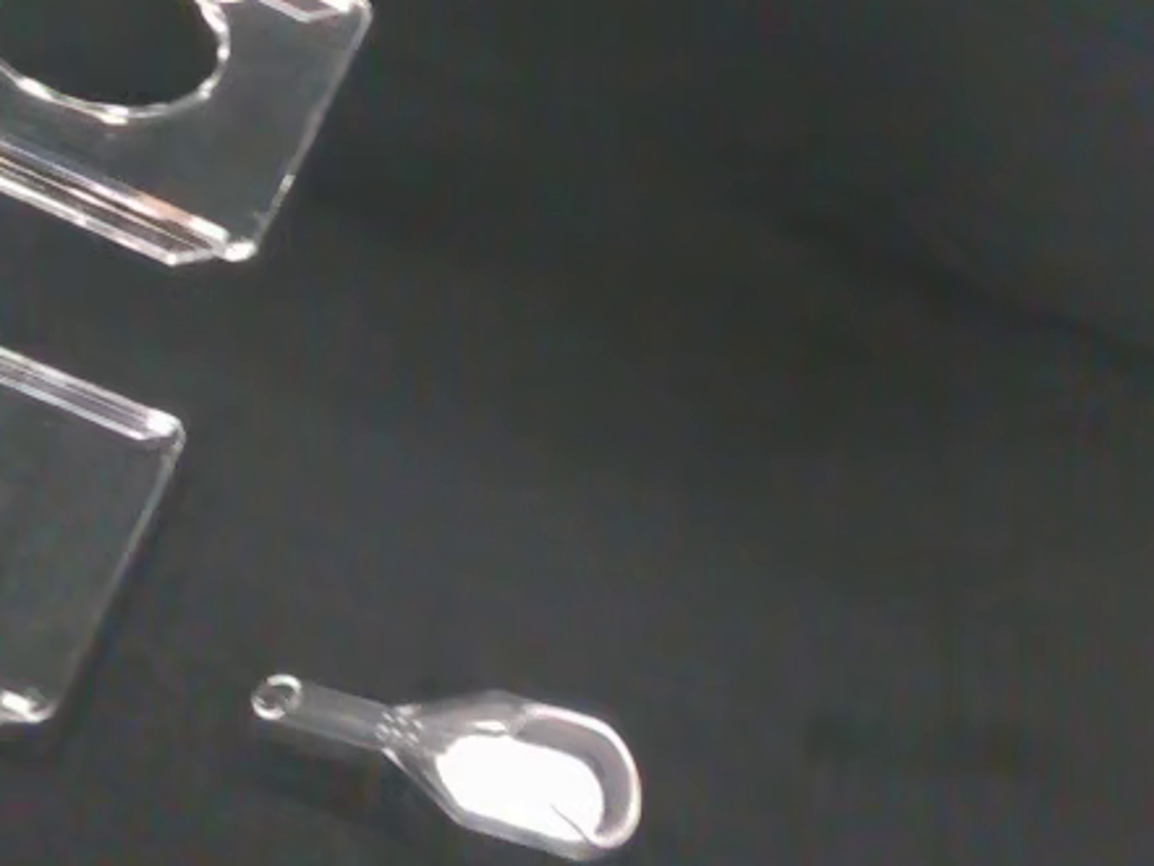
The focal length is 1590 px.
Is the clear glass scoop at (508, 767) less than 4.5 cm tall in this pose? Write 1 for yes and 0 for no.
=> 1
